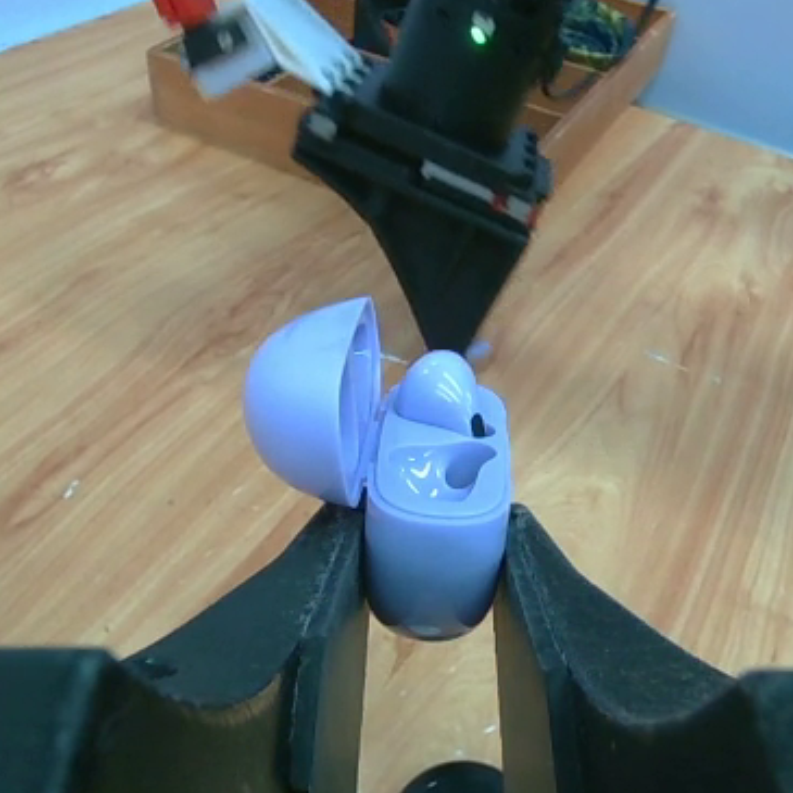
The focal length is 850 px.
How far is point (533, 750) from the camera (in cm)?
8.3
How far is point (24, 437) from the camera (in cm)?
35.9
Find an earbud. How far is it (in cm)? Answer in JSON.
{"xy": [435, 396], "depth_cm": 13.2}
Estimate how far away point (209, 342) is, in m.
0.416
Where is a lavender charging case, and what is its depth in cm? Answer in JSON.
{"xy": [431, 479], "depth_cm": 12.0}
